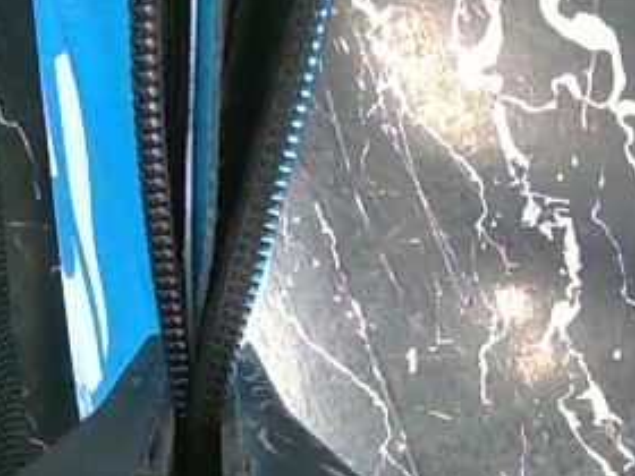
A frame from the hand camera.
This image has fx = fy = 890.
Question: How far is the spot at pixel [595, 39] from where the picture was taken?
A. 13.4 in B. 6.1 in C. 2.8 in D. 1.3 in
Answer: A

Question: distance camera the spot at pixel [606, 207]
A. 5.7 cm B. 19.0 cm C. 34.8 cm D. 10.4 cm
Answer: C

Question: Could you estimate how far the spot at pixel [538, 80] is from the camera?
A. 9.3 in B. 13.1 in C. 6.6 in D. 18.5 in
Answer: B

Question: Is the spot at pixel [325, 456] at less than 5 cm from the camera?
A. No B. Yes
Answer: A

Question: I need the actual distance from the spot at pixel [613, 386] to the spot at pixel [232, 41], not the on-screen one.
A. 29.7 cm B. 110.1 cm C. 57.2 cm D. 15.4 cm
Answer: A

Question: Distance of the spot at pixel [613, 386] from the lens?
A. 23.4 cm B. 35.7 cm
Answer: B

